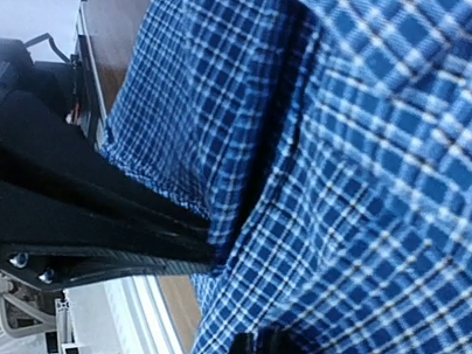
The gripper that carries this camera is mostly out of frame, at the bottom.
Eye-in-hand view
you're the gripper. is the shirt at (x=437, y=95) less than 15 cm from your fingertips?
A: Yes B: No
A
